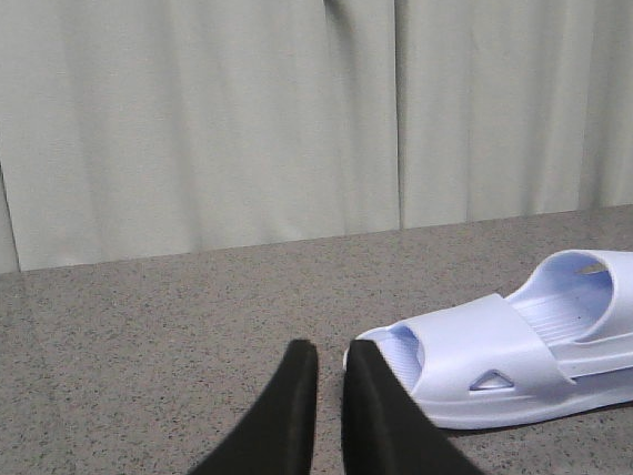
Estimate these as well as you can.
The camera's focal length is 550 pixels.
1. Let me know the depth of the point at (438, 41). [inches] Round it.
Roughly 24 in.
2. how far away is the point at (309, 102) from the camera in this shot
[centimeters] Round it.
Around 60 cm.
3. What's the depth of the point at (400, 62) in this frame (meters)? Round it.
The depth is 0.61 m.
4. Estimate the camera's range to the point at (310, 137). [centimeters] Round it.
It's about 62 cm away.
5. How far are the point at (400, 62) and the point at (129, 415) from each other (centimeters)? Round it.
Looks like 45 cm.
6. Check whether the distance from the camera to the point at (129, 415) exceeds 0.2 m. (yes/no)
yes
